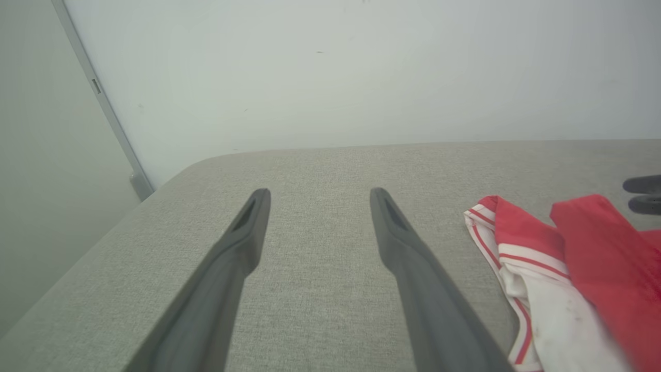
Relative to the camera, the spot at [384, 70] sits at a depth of 576 millimetres.
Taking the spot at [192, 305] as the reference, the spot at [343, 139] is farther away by 611 millimetres.
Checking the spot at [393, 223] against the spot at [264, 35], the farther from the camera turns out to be the spot at [264, 35].
